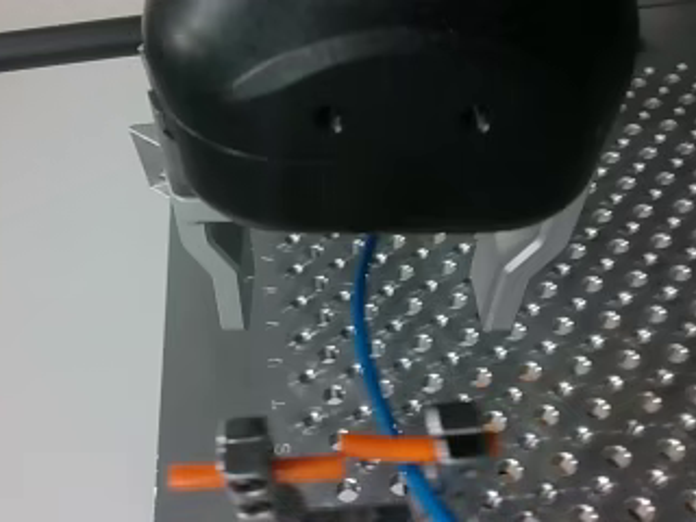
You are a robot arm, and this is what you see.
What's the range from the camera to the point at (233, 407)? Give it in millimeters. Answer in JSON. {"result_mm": 267}
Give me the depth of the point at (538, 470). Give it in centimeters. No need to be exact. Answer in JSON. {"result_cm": 24}
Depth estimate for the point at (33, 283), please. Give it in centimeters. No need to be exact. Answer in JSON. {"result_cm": 33}
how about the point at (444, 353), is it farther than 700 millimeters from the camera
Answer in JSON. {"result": false}
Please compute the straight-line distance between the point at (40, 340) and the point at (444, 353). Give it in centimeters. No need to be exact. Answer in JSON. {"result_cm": 19}
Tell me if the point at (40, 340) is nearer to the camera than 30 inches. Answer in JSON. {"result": true}
